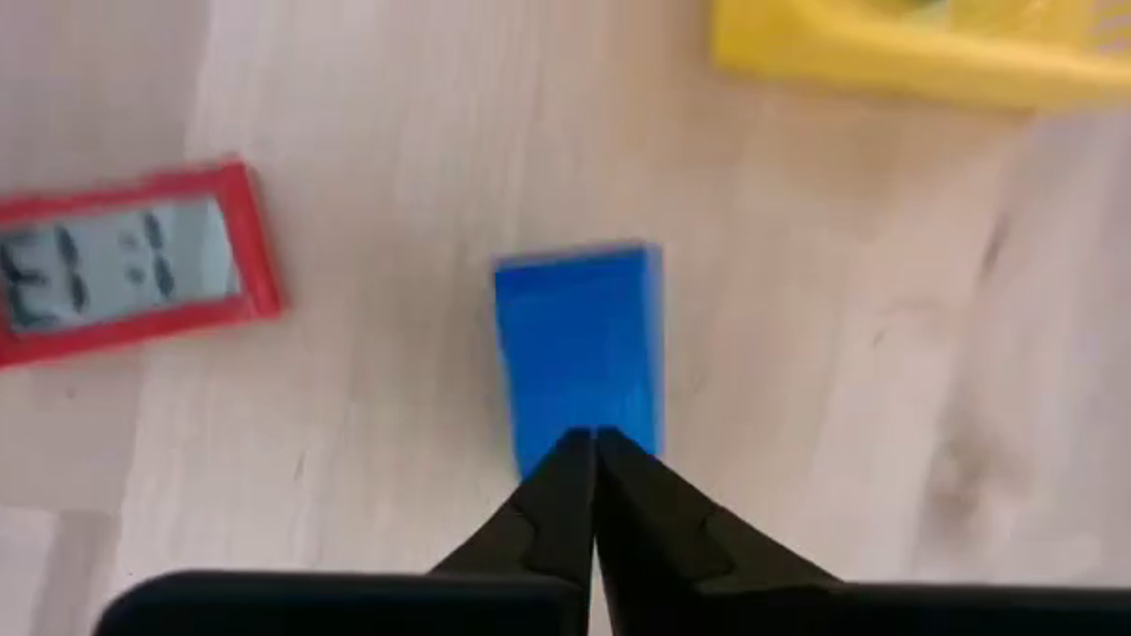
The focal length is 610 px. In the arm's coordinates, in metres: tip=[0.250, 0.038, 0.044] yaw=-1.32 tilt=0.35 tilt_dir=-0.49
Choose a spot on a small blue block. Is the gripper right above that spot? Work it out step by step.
Small blue block: at (574, 341)
Going straight down, the gripper lands at: (537, 412)
Offset right in the picture ≈ 0.008 m
Offset up in the picture ≈ 0.016 m
Picture right, in the arm's axes = (cos(yaw), sin(yaw)) = (cos(-1.32), sin(-1.32)) = (0.248, -0.969)
Picture up, in the arm's axes = (-sin(yaw), cos(yaw)) = (0.969, 0.248)
Move = offset right × picture right + offset up × picture up = 0.008 × (0.248, -0.969) + 0.016 × (0.969, 0.248) = (0.017, -0.004) m
New position = tip + move = (0.250, 0.038) + (0.017, -0.004) = (0.267, 0.034) m
Distance to move = √(0.017² + (-0.004)²) = 0.017 m
Lined up (within 0.02 m)? 0.017 < 0.02, so yes
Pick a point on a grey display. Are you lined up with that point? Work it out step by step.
Grey display: at (99, 265)
Going straight down, the gripper lands at: (537, 412)
Offset right in the picture ≈ -0.093 m
Offset up in the picture ≈ 0.034 m
Picture right, in the arm's axes = (cos(yaw), sin(yaw)) = (cos(-1.32), sin(-1.32)) = (0.248, -0.969)
Picture up, in the arm's axes = (-sin(yaw), cos(yaw)) = (0.969, 0.248)
Move = offset right × picture right + offset up × picture up = -0.093 × (0.248, -0.969) + 0.034 × (0.969, 0.248) = (0.010, 0.099) m
New position = tip + move = (0.250, 0.038) + (0.010, 0.099) = (0.260, 0.137) m
Distance to move = √(0.010² + 0.099²) = 0.100 m
Lined up (within 0.02 m)? 0.100 ≥ 0.02, so no
